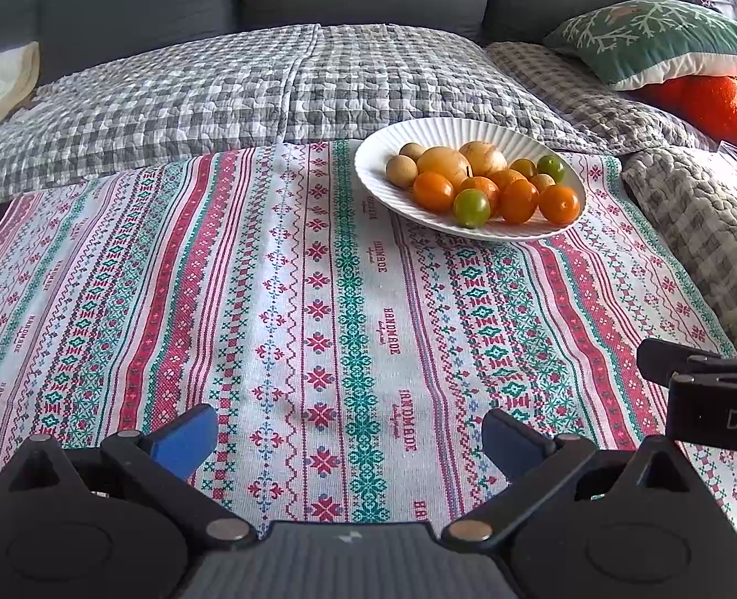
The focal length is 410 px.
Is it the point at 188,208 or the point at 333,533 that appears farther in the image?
the point at 188,208

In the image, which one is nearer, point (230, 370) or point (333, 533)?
point (333, 533)

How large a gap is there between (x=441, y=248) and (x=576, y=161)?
0.720 feet

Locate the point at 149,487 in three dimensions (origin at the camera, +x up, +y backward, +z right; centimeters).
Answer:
(-3.7, -6.7, -4.3)

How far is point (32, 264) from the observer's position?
31.8 cm

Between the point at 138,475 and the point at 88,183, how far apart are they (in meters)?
0.493

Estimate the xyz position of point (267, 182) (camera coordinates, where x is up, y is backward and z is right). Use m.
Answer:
(0.114, -0.381, -0.097)

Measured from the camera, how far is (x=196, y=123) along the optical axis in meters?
0.413

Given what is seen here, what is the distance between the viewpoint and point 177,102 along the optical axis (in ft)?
1.385

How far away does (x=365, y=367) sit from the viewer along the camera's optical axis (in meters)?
0.254

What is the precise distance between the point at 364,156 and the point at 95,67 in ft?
2.788

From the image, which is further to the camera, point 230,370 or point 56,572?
point 230,370

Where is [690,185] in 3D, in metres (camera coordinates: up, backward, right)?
(0.127, -0.333, 0.351)

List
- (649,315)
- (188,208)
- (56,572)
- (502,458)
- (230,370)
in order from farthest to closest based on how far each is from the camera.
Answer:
(188,208)
(649,315)
(230,370)
(502,458)
(56,572)

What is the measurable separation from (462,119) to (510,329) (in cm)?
25.7

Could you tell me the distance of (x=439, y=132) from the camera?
16.04 inches

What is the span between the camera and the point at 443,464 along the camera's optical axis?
0.211m

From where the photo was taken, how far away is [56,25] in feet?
2.107

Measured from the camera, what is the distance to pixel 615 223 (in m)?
0.361

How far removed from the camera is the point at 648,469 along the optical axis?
0.236 ft

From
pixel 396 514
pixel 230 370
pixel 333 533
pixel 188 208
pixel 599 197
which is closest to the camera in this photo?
pixel 333 533

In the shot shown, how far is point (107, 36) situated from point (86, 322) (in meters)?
0.875

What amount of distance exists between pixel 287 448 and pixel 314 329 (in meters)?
0.088
